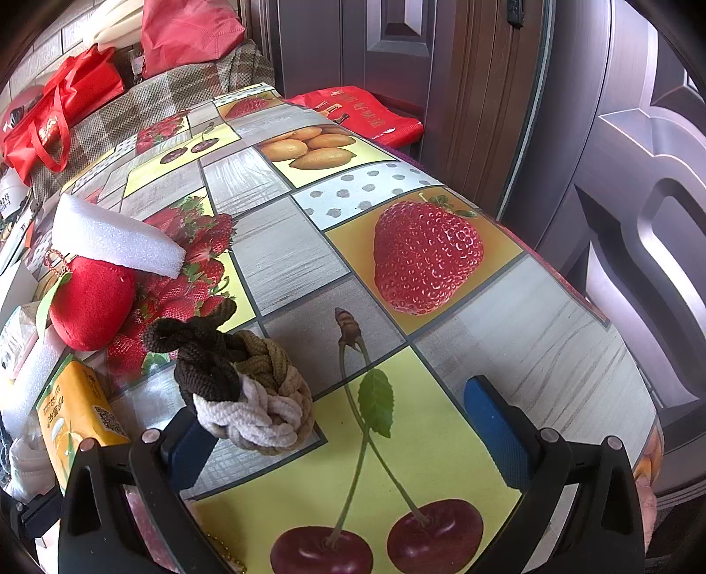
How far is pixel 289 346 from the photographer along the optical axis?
0.399 ft

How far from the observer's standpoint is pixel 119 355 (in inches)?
4.53

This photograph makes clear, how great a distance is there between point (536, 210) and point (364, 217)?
14.13 inches

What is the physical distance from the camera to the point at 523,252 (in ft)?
0.479

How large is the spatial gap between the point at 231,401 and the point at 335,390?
48 mm

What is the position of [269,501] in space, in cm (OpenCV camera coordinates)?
(-3.2, 8.0, 8.2)

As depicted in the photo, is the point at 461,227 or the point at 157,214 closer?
the point at 461,227

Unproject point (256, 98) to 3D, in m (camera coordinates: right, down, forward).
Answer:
(-0.164, -0.352, 0.363)

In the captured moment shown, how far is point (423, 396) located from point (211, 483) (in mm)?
100

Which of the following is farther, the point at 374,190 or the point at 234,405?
the point at 374,190

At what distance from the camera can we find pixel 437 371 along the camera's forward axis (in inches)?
4.44

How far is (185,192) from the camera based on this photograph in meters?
0.203

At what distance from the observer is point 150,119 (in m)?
0.417

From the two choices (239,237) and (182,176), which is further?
(182,176)

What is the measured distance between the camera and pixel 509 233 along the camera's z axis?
0.513 feet

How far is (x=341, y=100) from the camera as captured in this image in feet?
1.782

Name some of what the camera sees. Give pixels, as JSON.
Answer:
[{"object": "braided rope knot", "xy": [246, 384]}]

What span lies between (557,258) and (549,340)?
0.359 m
